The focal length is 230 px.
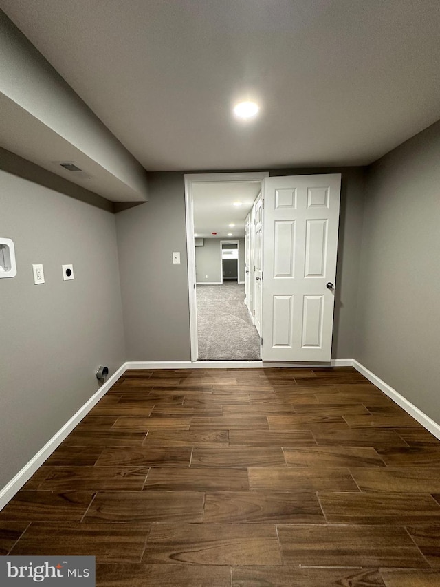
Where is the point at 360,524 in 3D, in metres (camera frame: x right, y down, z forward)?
(0.69, 1.13, 1.12)

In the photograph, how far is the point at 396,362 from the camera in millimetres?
2053

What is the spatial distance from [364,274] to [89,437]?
2954 millimetres

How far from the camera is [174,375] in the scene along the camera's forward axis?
8.56 ft

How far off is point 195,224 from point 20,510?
228 inches

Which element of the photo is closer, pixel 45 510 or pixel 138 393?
pixel 45 510

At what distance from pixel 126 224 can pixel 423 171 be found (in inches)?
106

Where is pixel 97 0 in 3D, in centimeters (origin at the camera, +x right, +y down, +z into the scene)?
(-43, -103, 81)

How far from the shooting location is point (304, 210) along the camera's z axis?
2.38 metres

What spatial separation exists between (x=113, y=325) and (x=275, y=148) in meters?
2.31

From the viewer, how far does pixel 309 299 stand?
2.55 metres

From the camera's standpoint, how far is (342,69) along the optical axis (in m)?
1.13

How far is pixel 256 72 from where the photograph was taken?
114 cm

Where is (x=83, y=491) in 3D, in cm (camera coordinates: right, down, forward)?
(-77, 112, 130)

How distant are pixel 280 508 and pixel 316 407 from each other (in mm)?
971

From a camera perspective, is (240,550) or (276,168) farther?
(276,168)

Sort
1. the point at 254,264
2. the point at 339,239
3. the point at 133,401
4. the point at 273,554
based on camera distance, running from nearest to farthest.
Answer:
1. the point at 273,554
2. the point at 133,401
3. the point at 339,239
4. the point at 254,264

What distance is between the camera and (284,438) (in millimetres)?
1673

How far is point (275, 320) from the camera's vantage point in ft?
8.52

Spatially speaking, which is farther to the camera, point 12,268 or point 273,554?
point 12,268

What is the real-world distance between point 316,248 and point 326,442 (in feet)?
5.77

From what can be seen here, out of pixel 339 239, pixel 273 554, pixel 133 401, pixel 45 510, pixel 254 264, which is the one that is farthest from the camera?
pixel 254 264

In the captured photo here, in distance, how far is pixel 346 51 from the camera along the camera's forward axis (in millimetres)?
1028
